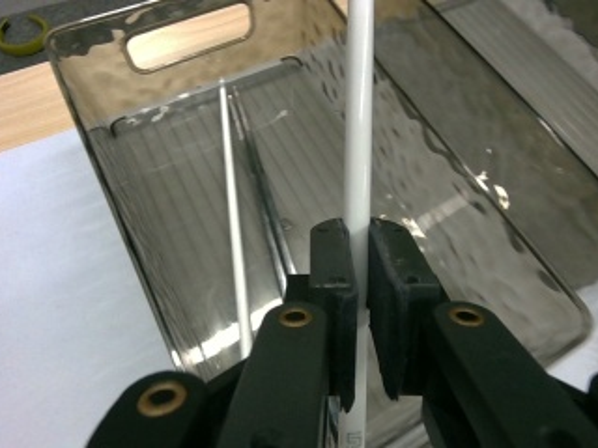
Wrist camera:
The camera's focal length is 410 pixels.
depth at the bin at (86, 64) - 25.1 centimeters
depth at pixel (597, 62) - 30.5 centimeters
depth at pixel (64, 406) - 21.4 centimeters
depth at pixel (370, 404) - 21.3 centimeters
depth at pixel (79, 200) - 26.5 centimeters
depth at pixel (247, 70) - 31.0 centimeters
